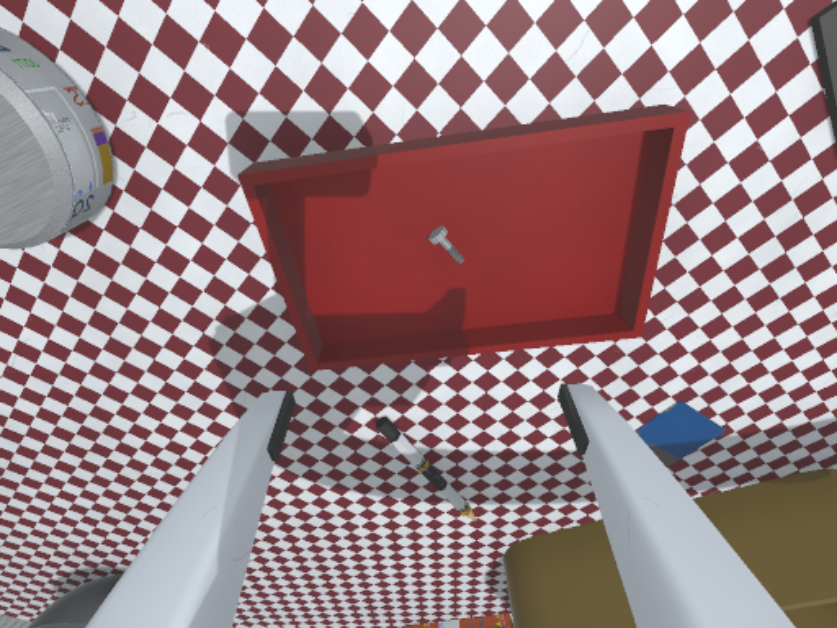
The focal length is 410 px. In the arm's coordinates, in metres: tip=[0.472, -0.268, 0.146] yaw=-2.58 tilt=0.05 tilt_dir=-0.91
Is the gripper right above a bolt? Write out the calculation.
Bolt: at (445, 242)
Going straight down, the gripper lands at: (422, 239)
Gap right in the image ≈ 0.010 m
Gap up in the image ≈ 0.002 m
Image right, in the arm's axes = (cos(yaw), sin(yaw)) = (cos(-2.58), sin(-2.58)) = (-0.846, -0.533)
Image up, in the arm's axes = (-sin(yaw), cos(yaw)) = (0.533, -0.846)
Move = gap right * image right + gap up * image up = 0.010 * (-0.846, -0.533) + 0.002 * (0.533, -0.846) = (-0.007, -0.007) m
New position = tip + move = (0.472, -0.268) + (-0.007, -0.007) = (0.465, -0.275) m
Length of the move = sqrt((-0.007)^2 + (-0.007)^2) = 0.010 m
Lined up (within 0.02 m)? 0.010 < 0.02, so yes
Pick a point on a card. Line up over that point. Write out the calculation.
Card: at (677, 432)
Going straight down, the gripper lands at: (422, 239)
Gap right in the image ≈ 0.179 m
Gap up in the image ≈ -0.154 m
Image right, in the arm's axes = (cos(yaw), sin(yaw)) = (cos(-2.58), sin(-2.58)) = (-0.846, -0.533)
Image up, in the arm's axes = (-sin(yaw), cos(yaw)) = (0.533, -0.846)
Move = gap right * image right + gap up * image up = 0.179 * (-0.846, -0.533) + (-0.154) * (0.533, -0.846) = (-0.234, 0.035) m
New position = tip + move = (0.472, -0.268) + (-0.234, 0.035) = (0.238, -0.233) m
Length of the move = sqrt((-0.234)^2 + 0.035^2) = 0.237 m
Lined up to begin with (within 0.02 m)? 0.237 >= 0.02, so no
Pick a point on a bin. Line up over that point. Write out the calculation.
Bin: at (749, 517)
Going straight down, the gripper lands at: (422, 239)
Gap right in the image ≈ 0.246 m
Gap up in the image ≈ -0.228 m
Image right, in the arm's axes = (cos(yaw), sin(yaw)) = (cos(-2.58), sin(-2.58)) = (-0.846, -0.533)
Image up, in the arm's axes = (-sin(yaw), cos(yaw)) = (0.533, -0.846)
Move = gap right * image right + gap up * image up = 0.246 * (-0.846, -0.533) + (-0.228) * (0.533, -0.846) = (-0.330, 0.062) m
New position = tip + move = (0.472, -0.268) + (-0.330, 0.062) = (0.142, -0.206) m
Length of the move = sqrt((-0.330)^2 + 0.062^2) = 0.336 m
Lined up to begin with (within 0.02 m)? 0.336 >= 0.02, so no
